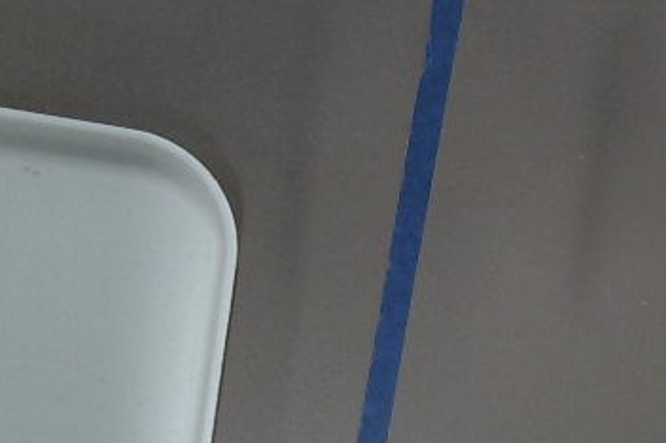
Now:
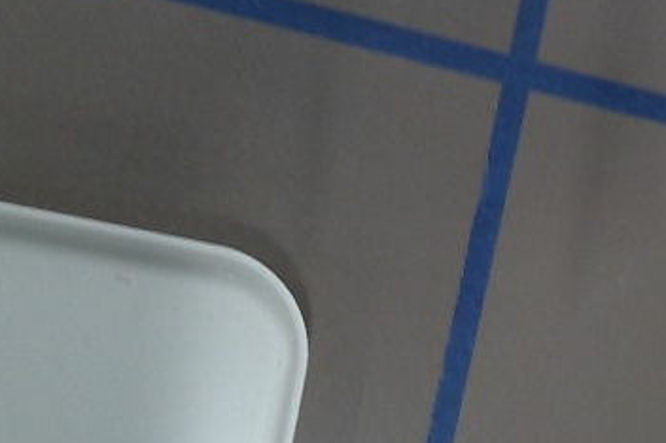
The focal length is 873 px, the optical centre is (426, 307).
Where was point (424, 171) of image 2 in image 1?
[359, 43]
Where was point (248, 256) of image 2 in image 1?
[168, 141]
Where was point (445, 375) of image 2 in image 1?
[391, 268]
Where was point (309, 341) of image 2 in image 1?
[238, 232]
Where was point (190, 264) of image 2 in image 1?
[105, 150]
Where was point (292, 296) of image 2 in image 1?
[217, 183]
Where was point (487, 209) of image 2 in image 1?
[430, 84]
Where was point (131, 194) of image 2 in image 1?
[38, 76]
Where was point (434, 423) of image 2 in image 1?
[381, 320]
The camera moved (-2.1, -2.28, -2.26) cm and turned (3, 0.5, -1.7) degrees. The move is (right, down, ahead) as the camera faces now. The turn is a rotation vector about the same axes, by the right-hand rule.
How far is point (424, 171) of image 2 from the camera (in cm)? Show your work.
In image 1: (359, 43)
Lens distortion: small
Without the rotation = (359, 43) rotated by (-3, -0.5, 1.7) degrees = (359, 90)
Disparity in y = 90 - 171 = -81 px
Pixels from centre = 90 - 307 = -217 px
Depth = (focal length · move down - pixels from centre · move ahead) / disparity = (873 · (-2.28) - (-217) · (-2.26)) / (-81) = (-1990.44 - 490.42) / (-81) = -2480.86 / (-81) = 30.6 cm
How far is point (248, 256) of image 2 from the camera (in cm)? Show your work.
In image 1: (168, 141)
Lens distortion: small
Without the rotation = (168, 141) rotated by (-3, -0.5, 1.7) degrees = (166, 180)
Disparity in x = 166 - 248 = -82 px
Pixels from centre = 166 - 426 = -260 px
Depth = (focal length · move right - pixels from centre · move ahead) / disparity = (873 · (-2.1) - (-260) · (-2.26)) / (-82) = (-1833.3 - 587.6) / (-82) = -2420.9 / (-82) = 29.5 cm
